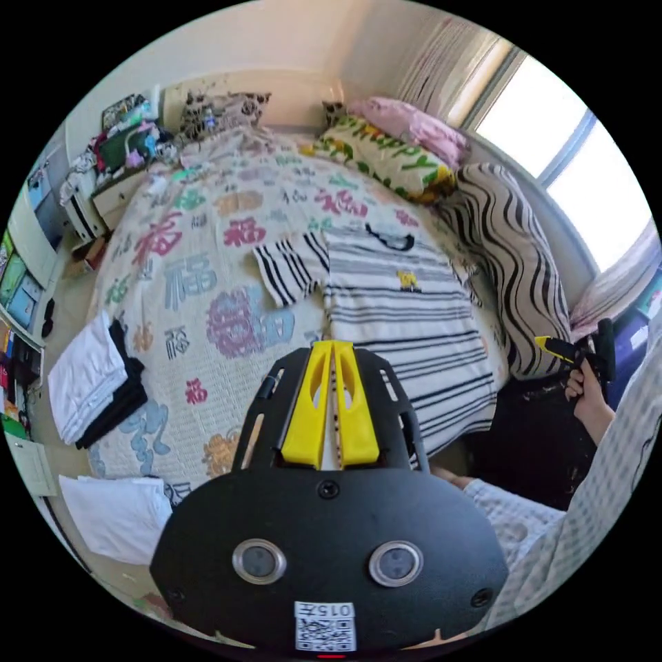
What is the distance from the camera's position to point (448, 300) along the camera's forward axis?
1.965 feet

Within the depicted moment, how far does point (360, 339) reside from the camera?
0.442 m

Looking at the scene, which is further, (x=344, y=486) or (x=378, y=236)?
(x=378, y=236)

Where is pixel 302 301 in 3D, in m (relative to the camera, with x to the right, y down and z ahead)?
(-0.077, -0.089, 0.450)

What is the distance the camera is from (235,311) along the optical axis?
0.400 metres

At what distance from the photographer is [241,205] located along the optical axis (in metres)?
0.534

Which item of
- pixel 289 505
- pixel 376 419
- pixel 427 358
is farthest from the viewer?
pixel 427 358

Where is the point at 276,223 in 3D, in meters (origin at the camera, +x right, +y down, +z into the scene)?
(-0.185, -0.362, 0.530)

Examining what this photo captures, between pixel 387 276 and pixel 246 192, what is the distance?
62.3 centimetres

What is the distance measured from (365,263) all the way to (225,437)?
560mm

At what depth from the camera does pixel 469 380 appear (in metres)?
0.498

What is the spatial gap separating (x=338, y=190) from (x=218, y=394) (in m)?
0.860

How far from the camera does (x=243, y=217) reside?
1.684ft

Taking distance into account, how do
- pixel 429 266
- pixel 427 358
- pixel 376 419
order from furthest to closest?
pixel 429 266, pixel 427 358, pixel 376 419

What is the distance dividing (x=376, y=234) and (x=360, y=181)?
464 mm

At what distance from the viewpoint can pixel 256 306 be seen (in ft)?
1.368

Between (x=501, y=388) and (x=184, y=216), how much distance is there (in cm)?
132.6

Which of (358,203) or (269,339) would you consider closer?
(269,339)

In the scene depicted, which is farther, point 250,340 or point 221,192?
point 221,192

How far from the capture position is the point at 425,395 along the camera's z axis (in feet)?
1.448

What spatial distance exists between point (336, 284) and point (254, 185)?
0.588m

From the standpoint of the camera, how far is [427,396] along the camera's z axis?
0.440 meters

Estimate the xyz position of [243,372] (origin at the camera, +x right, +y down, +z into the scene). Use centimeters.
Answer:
(-18.5, 6.7, 36.2)
